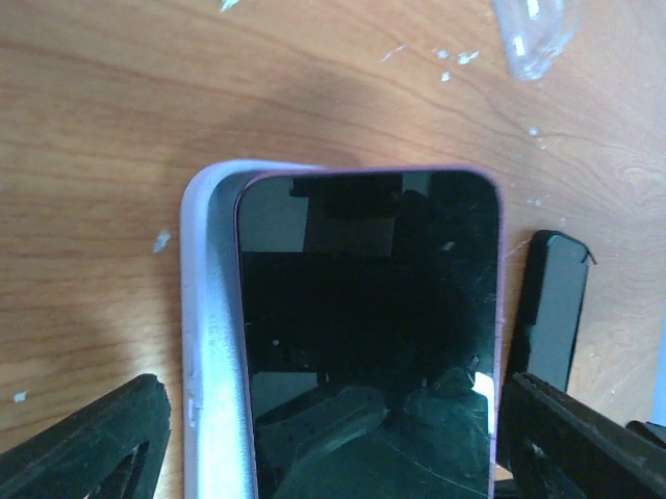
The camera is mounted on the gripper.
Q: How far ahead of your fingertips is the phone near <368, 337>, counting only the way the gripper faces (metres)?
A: 0.014
